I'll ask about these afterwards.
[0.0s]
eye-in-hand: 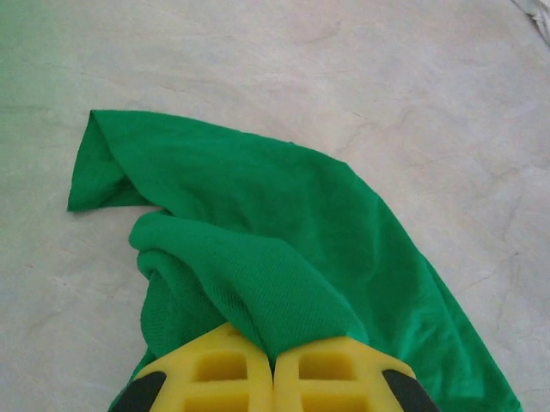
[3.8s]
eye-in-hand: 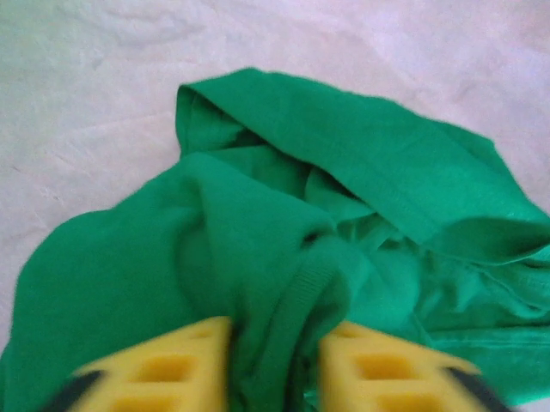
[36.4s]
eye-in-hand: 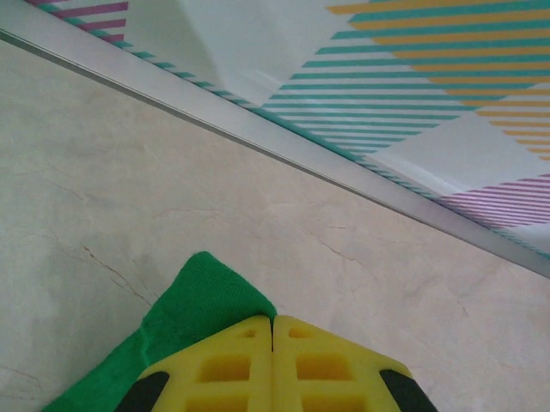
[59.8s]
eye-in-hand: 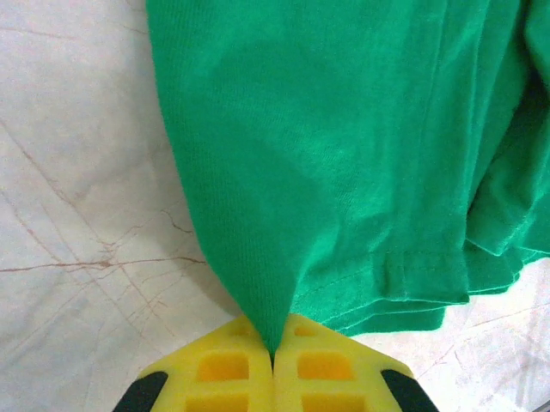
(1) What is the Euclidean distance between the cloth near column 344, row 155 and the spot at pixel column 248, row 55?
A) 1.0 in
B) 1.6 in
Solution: B
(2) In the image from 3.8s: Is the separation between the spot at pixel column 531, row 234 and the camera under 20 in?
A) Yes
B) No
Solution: A
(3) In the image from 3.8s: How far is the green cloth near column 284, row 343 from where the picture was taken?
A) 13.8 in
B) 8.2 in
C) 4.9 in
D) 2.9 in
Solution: D
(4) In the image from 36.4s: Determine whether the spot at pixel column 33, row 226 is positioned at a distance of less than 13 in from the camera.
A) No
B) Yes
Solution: B
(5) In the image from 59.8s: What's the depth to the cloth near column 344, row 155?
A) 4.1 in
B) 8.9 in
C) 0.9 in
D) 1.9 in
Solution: A
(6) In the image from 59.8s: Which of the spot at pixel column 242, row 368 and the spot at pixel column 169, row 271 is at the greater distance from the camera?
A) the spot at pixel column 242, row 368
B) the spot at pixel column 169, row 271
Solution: B
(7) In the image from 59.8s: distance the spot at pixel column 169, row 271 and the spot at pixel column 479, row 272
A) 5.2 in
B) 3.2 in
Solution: A
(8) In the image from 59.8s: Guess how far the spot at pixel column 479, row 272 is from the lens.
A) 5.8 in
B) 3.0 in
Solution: A
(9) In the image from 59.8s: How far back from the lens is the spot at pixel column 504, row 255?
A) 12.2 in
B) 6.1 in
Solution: B
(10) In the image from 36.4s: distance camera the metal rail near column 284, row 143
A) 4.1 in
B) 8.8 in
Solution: B
